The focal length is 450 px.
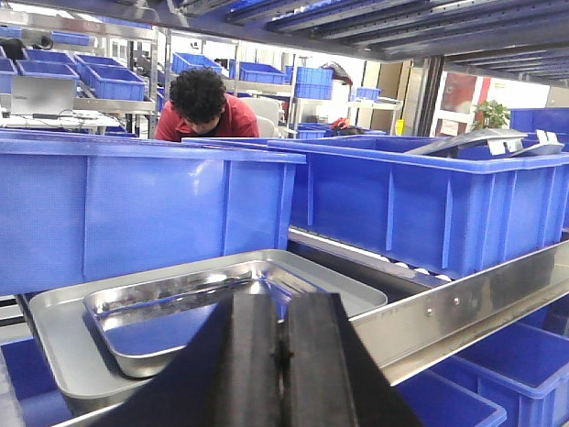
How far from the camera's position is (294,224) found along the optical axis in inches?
34.04

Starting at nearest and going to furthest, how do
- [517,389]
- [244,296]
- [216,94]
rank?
[244,296] → [517,389] → [216,94]

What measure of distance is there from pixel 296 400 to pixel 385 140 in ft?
3.451

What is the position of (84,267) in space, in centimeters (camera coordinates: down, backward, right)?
(6.4, -53.8, -23.7)

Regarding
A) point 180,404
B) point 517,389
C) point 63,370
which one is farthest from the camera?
point 517,389

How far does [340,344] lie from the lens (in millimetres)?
93

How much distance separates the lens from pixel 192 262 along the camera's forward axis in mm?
637

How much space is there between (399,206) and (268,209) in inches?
7.94

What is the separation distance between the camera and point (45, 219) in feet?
1.654

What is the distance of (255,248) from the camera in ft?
2.348

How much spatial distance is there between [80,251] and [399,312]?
0.377 metres

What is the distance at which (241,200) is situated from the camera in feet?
2.206

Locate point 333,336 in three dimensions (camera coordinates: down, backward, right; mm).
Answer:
(26, -96, 10)

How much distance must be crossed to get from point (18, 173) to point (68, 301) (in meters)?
0.151

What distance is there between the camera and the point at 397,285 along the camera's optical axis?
67.6 cm

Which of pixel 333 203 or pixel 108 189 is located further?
pixel 333 203

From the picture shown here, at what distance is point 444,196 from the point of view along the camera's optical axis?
0.642 metres

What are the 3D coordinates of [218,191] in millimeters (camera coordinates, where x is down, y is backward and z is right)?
(-32, -640, -94)

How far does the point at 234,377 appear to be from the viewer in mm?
85

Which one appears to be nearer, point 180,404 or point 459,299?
point 180,404

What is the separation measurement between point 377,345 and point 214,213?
0.282 meters

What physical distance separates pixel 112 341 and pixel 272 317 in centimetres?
38.2

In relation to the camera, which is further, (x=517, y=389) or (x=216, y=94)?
(x=216, y=94)
